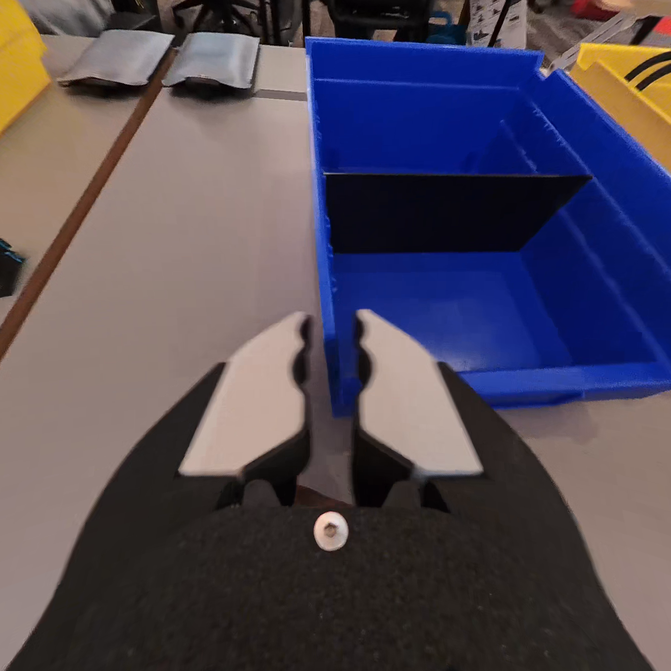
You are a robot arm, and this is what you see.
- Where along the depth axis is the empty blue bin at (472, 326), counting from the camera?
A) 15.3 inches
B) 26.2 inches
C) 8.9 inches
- C
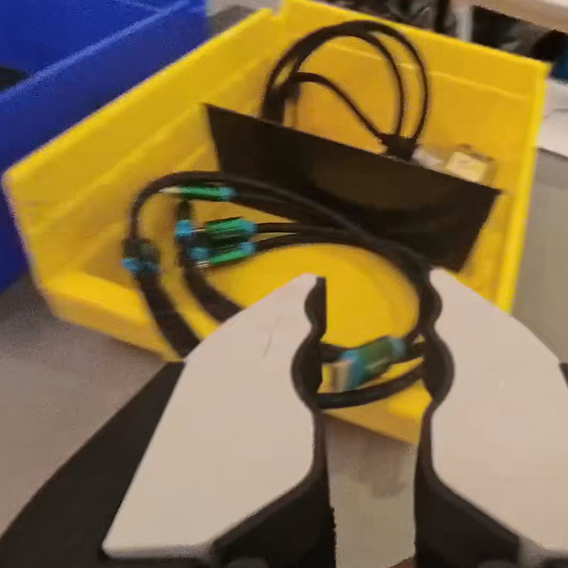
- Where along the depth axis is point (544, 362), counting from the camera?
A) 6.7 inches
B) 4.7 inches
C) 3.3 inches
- C
